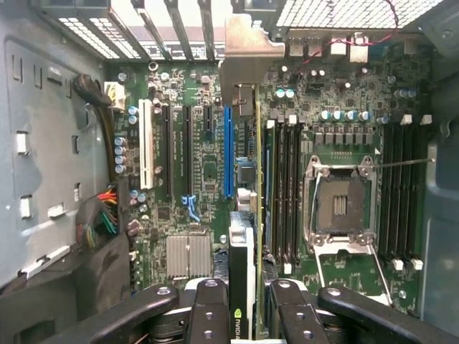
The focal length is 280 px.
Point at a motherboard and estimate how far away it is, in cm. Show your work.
Location: (343, 121)
Edge pixels: (116, 160), (424, 180)
Span in the image = √((424 - 116)² + (180 - 160)²) = 309 px
True span ≈ 31.7 cm
Distance = focal length · true span / span in the image = 280 · 31.7 / 309 = 28.7 cm
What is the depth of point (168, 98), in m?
0.28
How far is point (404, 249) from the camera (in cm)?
29.6
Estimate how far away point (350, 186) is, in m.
0.29
